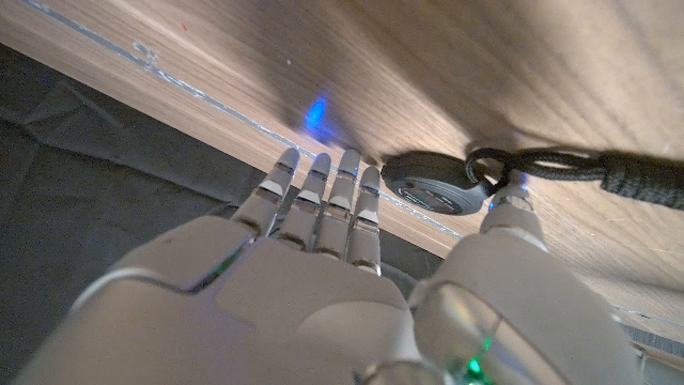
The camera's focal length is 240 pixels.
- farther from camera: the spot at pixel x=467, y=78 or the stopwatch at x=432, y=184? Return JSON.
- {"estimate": "stopwatch at x=432, y=184"}
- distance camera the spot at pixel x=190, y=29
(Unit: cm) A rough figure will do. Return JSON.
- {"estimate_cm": 12}
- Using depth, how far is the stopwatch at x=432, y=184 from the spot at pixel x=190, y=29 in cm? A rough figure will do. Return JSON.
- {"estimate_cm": 15}
